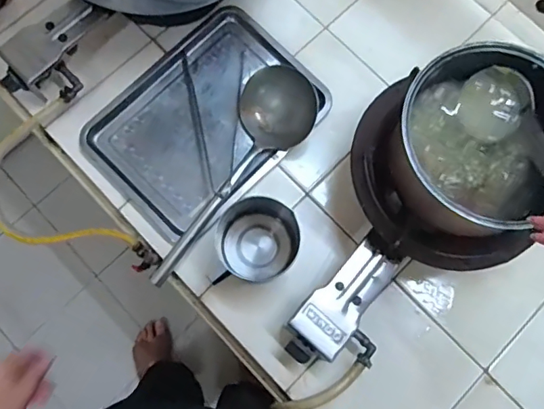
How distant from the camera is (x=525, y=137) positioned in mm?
653

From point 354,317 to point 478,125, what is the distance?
1.061 feet

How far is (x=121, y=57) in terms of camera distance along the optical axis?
899 millimetres

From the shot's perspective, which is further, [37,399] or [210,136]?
[210,136]

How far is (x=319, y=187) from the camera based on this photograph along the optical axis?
0.859 metres

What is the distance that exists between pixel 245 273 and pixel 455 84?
1.398ft

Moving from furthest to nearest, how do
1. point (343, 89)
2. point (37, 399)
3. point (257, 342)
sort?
1. point (343, 89)
2. point (257, 342)
3. point (37, 399)

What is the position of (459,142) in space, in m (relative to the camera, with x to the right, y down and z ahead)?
(0.258, -0.086, 0.677)

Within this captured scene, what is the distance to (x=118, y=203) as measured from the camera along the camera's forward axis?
0.852 meters

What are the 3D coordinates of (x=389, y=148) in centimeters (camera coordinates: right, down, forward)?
(17.6, -8.4, 73.7)

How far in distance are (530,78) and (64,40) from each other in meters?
0.699

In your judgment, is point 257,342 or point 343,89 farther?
point 343,89

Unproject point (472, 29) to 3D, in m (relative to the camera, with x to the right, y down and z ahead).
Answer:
(0.372, -0.324, 0.908)

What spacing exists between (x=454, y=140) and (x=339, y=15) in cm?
38.5

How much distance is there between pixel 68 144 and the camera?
888mm

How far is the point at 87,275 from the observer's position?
1464 mm

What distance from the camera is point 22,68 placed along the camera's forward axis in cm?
79.6

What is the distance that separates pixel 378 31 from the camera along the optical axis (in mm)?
918

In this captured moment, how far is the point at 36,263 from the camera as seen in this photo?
57.51 inches

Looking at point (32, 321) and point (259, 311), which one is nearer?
point (259, 311)

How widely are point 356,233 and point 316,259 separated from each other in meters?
0.079

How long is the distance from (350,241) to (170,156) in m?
0.339

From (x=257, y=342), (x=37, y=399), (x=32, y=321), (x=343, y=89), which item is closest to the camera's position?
(x=37, y=399)
